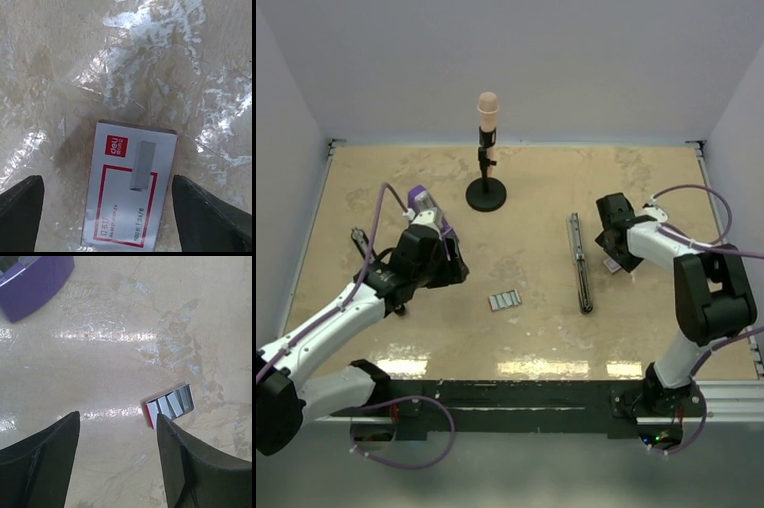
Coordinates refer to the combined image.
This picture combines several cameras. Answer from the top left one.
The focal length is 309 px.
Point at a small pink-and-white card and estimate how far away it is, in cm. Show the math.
Position in the image: (131, 186)
Edges: (89, 182), (165, 193)
Size in the image = √((165 − 89)² + (193 − 182)²) = 77 px
Actual size ≈ 3.8 cm
Depth = focal length × actual size ÷ size in the image = 309 × 3.8 ÷ 77 = 15.2 cm
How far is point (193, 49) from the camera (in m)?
0.145
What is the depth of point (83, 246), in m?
0.177
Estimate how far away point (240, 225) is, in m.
0.085
